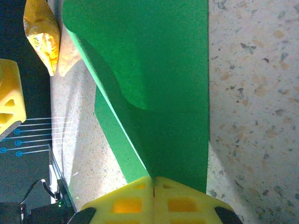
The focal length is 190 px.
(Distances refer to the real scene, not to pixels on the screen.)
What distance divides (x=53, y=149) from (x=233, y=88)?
0.59 metres

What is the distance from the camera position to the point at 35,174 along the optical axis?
0.64 metres

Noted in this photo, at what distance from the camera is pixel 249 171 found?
75mm

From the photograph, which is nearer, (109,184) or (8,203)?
(109,184)

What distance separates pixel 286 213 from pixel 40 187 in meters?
0.76

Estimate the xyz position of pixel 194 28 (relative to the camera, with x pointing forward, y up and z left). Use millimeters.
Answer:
(87, 38, -20)

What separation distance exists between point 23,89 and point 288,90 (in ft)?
2.21

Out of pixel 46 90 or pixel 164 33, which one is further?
pixel 46 90

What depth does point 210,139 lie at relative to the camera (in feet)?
0.30

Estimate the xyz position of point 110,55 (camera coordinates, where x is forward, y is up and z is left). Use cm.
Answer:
(9.8, 2.8, 2.0)

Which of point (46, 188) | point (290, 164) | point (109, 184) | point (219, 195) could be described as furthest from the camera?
point (46, 188)

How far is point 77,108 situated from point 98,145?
0.325 feet

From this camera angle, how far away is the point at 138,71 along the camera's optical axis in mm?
97

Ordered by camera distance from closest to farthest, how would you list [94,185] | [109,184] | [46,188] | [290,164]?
1. [290,164]
2. [109,184]
3. [94,185]
4. [46,188]

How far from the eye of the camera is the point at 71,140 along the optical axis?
0.34 metres

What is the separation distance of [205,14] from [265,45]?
3.2cm

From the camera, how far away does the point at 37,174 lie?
64.6 cm

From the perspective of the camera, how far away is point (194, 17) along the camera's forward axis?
87 mm

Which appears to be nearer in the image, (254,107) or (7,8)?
(254,107)

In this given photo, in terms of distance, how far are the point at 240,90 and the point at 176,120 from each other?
31 mm

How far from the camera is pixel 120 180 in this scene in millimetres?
179

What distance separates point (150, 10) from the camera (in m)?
0.09

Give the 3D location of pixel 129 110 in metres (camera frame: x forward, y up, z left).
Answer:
(0.100, 0.001, 0.010)
